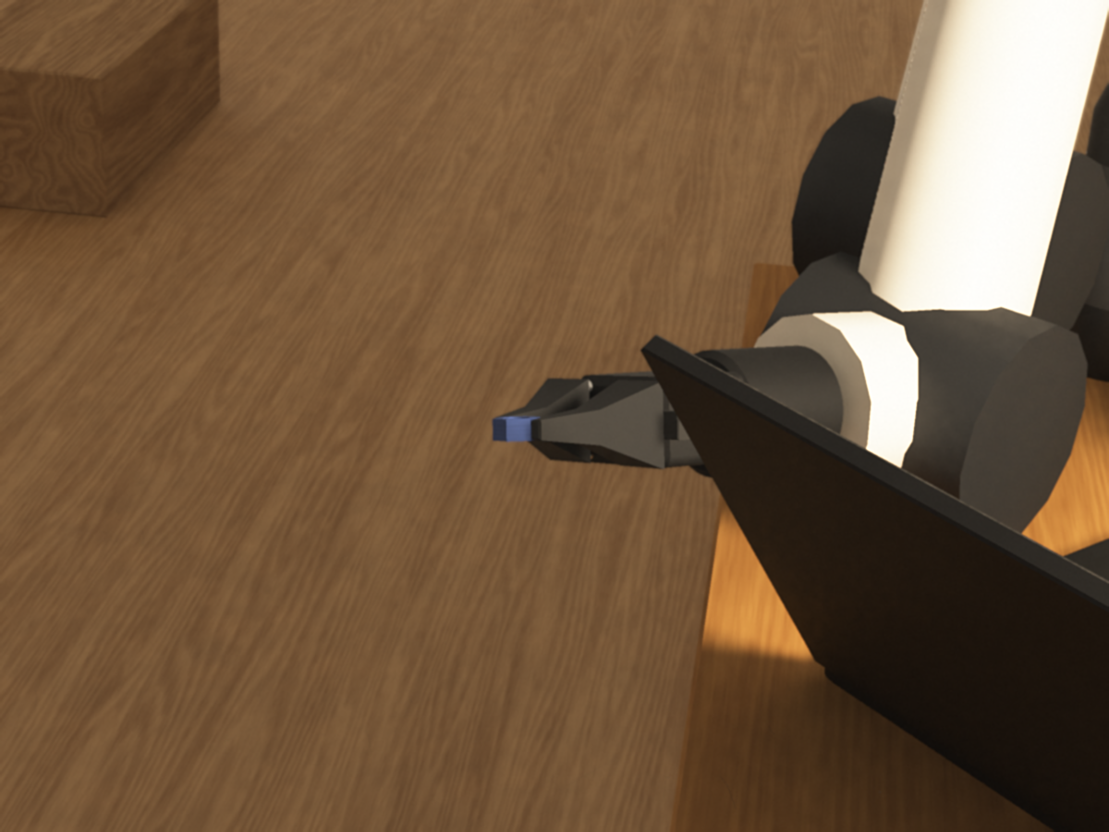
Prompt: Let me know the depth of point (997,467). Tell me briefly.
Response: Estimated at 2.9 ft.

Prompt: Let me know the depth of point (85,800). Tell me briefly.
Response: Estimated at 6.7 ft.

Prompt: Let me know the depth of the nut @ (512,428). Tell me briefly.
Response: Estimated at 2.6 ft.

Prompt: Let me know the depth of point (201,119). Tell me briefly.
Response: Estimated at 12.9 ft.

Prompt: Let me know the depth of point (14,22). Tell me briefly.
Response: Estimated at 11.8 ft.

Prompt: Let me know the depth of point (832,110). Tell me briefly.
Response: Estimated at 13.8 ft.

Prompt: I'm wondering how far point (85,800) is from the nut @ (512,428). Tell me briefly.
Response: Roughly 4.5 ft.

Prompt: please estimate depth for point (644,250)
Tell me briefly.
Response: 11.3 ft from the camera.

